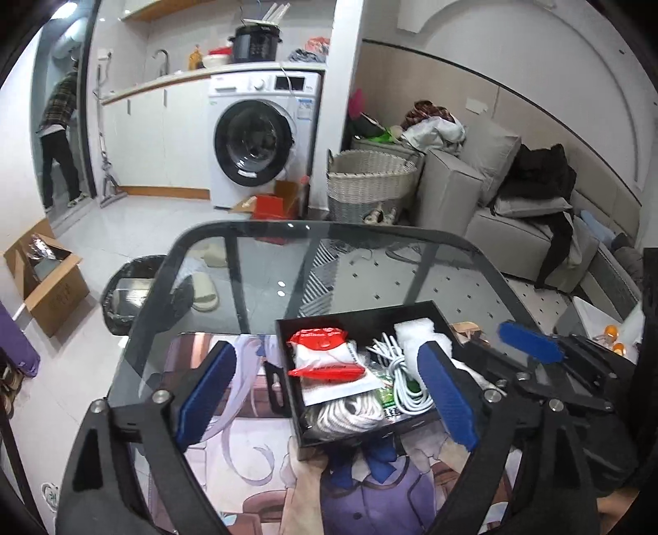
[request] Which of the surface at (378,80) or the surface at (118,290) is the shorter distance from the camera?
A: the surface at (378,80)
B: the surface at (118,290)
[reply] B: the surface at (118,290)
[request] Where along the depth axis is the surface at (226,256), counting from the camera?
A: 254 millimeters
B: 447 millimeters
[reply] B: 447 millimeters
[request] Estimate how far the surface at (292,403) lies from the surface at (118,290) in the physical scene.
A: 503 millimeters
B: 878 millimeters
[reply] A: 503 millimeters
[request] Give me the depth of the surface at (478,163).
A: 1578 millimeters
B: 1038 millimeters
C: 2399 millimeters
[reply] B: 1038 millimeters
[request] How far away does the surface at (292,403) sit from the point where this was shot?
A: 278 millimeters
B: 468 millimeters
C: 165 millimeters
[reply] C: 165 millimeters
